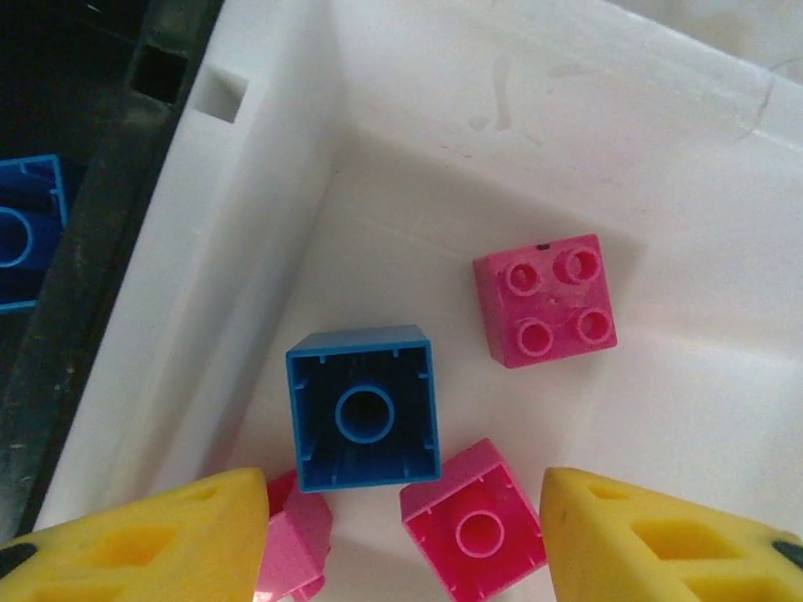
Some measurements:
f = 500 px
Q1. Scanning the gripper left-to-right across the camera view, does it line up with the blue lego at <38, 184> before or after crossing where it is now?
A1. Before

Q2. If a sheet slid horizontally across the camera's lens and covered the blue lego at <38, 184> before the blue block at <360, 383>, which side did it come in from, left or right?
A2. Left

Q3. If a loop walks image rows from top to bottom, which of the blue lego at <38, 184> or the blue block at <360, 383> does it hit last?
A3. The blue block

